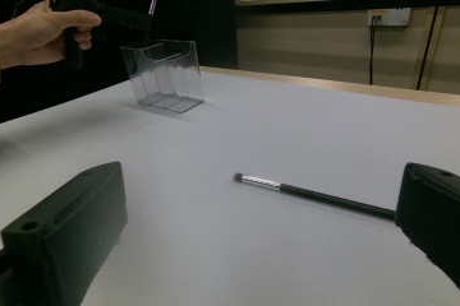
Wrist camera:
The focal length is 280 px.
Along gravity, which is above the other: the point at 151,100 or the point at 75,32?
the point at 75,32
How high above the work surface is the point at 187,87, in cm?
approx. 3.7 cm
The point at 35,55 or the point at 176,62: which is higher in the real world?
the point at 35,55
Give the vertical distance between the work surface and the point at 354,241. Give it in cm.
approx. 0.0 cm
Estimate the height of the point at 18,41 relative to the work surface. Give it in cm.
approx. 13.9 cm
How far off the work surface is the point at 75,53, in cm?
approx. 10.7 cm
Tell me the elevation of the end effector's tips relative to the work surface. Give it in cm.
approx. 10.5 cm
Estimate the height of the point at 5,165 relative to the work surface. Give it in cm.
approx. 0.0 cm
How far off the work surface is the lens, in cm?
approx. 17.2 cm
